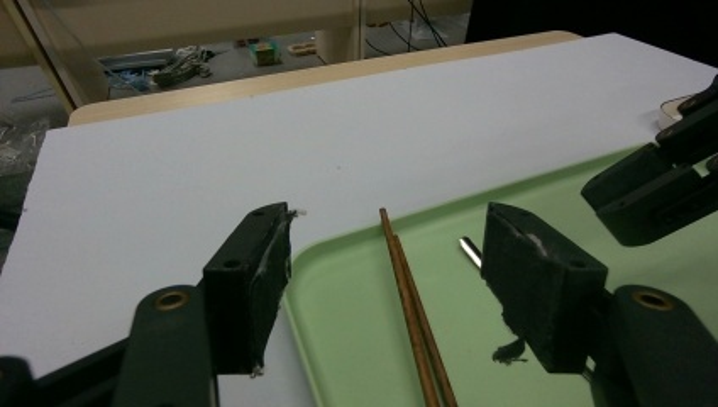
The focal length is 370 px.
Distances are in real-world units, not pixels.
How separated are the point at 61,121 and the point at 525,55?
1.83 meters

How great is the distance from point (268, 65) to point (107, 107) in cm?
181.9

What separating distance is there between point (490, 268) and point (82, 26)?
1.65 m

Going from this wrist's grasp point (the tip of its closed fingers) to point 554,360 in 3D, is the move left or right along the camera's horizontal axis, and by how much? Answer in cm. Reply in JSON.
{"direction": "right", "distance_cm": 3.0}

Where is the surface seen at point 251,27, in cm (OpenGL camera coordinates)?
(-42.6, 70.8, -147.9)

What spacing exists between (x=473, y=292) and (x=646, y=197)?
0.337 feet

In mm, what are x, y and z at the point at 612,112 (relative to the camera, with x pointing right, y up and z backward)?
(283, 99, -402)

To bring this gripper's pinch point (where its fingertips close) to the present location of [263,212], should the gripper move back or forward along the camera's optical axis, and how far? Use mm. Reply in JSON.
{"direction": "back", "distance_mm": 20}

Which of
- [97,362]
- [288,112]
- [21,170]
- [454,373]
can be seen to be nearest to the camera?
[97,362]

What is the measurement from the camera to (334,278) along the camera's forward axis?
23.0 centimetres

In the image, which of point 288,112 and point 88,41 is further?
point 88,41

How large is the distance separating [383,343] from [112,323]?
0.503ft

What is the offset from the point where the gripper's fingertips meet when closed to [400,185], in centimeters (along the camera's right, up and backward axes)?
(2.6, 2.0, -19.0)

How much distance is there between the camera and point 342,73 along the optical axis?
19.81 inches

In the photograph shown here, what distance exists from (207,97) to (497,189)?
355mm

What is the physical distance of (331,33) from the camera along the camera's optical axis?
1.91m

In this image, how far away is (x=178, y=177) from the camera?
30.5 cm

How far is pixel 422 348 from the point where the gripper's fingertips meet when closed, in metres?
0.11

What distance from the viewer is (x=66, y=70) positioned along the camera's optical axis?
4.386 ft

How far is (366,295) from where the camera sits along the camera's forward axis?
0.727 feet

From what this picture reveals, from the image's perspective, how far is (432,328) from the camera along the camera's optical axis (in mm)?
207

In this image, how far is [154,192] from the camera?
29.0 cm

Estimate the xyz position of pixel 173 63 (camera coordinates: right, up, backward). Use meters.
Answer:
(-1.023, 0.776, -2.036)

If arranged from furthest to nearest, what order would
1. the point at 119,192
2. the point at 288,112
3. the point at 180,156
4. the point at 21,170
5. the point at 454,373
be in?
the point at 21,170, the point at 288,112, the point at 180,156, the point at 119,192, the point at 454,373

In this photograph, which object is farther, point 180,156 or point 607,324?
point 180,156

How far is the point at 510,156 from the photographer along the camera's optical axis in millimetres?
338

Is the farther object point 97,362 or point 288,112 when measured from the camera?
point 288,112
